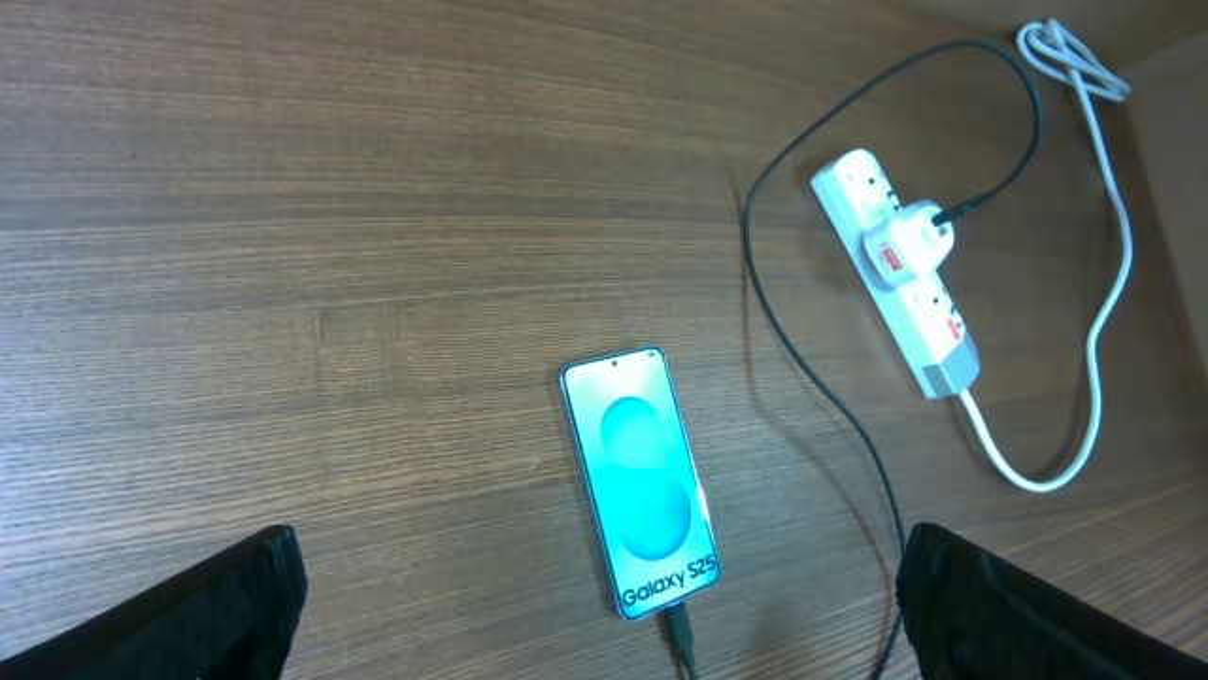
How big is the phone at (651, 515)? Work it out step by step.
Physical size: about 14.7 cm
Edge pixels: (608, 355), (675, 604)
Size in the image = sqrt((675 - 608)^2 + (604 - 355)^2) = 258 px
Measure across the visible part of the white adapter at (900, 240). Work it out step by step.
Physical size: about 20.6 cm
Edge pixels: (851, 151), (975, 378)
Size in the image = sqrt((975 - 851)^2 + (378 - 151)^2) = 259 px
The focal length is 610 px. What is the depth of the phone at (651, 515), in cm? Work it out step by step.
Distance = focal length * physical size / size in the image = 610 * 14.7 / 258 = 34.8 cm
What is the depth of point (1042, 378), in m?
0.57
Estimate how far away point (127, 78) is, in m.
0.29
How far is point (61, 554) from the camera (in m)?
0.24
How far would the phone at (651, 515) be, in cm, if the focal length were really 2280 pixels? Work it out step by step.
Distance = focal length * physical size / size in the image = 2280 * 14.7 / 258 = 129.9 cm
